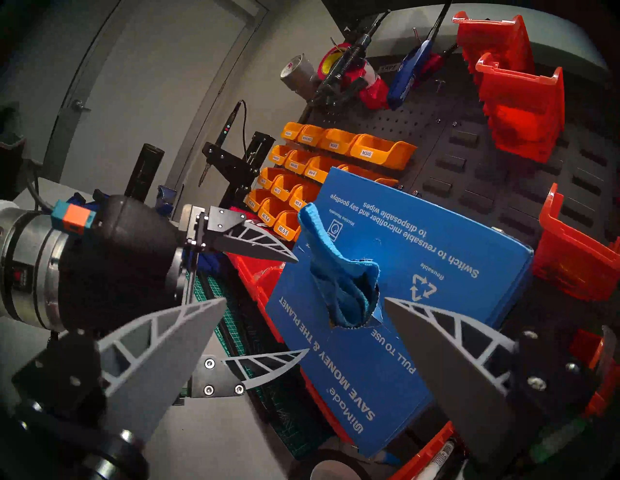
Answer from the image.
<question>How far is pixel (499, 82) from me, looking through this camera?
A: 0.13 meters
B: 0.35 meters
C: 0.08 meters
D: 0.22 meters</question>
<answer>D</answer>
<question>How far is pixel (201, 167) from me, looking through this camera?
A: 5.87 meters
B: 3.34 meters
C: 1.90 meters
D: 1.08 meters</question>
<answer>C</answer>
<question>How far is pixel (193, 177) from me, looking through this camera?
A: 15.91 meters
B: 1.98 meters
C: 7.94 meters
D: 3.97 meters</question>
<answer>B</answer>
<question>How far is pixel (392, 398) from me, looking through this camera?
A: 0.15 meters
B: 0.30 meters</question>
<answer>A</answer>
